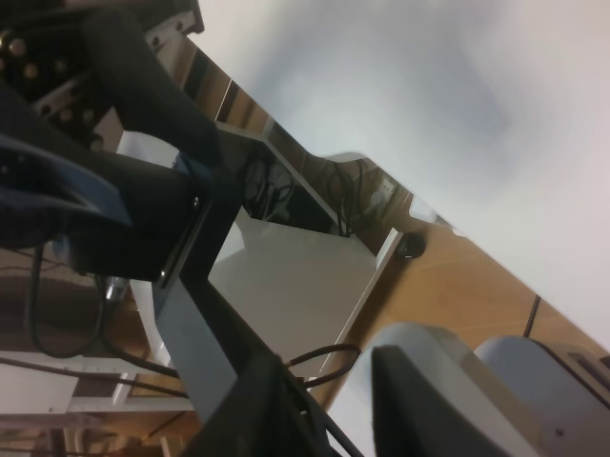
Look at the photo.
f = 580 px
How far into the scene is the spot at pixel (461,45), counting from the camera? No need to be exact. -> 31 cm
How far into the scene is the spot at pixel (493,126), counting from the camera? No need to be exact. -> 29 cm
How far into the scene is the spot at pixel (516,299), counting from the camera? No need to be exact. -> 113 cm
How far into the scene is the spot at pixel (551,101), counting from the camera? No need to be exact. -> 27 cm
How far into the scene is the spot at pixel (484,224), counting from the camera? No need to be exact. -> 28 cm
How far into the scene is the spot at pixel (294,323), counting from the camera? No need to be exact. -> 124 cm
